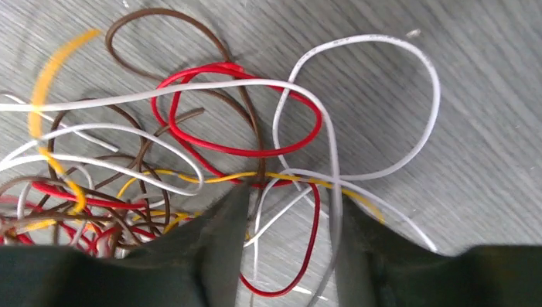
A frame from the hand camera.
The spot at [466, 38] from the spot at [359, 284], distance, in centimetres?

8.1 cm

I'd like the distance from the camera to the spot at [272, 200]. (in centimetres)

15.9 cm

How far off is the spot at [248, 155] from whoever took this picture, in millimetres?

132 mm

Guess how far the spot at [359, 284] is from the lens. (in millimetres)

73 mm

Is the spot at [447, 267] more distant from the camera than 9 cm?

no

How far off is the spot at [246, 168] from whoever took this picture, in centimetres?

14.9 cm

